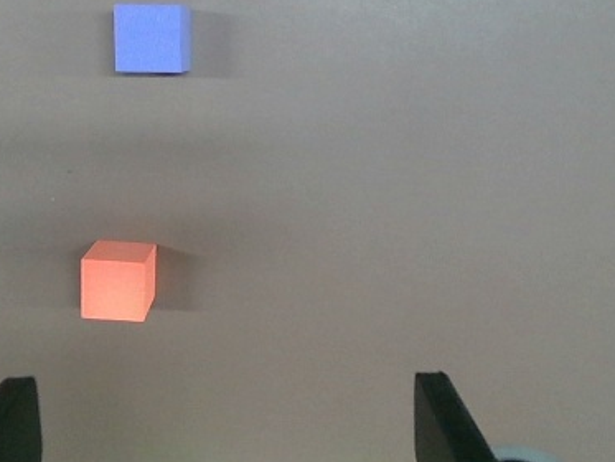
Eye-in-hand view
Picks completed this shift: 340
From what the wrist cam shows, up or down to be dead-on the purple block @ (150, 37)?
To line up on the purple block @ (150, 37), the camera view shows the gripper should go up.
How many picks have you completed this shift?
I have completed 340 picks this shift.
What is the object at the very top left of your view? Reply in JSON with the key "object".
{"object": "blue block"}
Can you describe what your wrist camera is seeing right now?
I'm looking at a plain grey surface with a blue block near the top left and an orange-red block below it. Dark gripper fingers show at the bottom left and towards the bottom right. A small part of something pale and bluish is just visible at the bottom edge, by the right finger.
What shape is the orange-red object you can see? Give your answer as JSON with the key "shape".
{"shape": "cube"}
